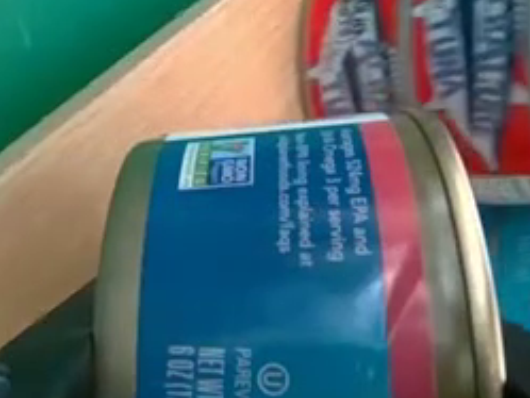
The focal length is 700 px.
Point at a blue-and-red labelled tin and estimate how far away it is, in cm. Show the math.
Location: (299, 324)
Edge pixels: (96, 346), (499, 346)
Size in pixels = 499 - 96 = 403 px
Actual size ≈ 4.3 cm
Distance = focal length * actual size / size in pixels = 700 * 4.3 / 403 = 7.5 cm
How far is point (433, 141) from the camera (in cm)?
8.9
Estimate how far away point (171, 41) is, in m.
0.165
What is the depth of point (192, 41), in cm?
17.1
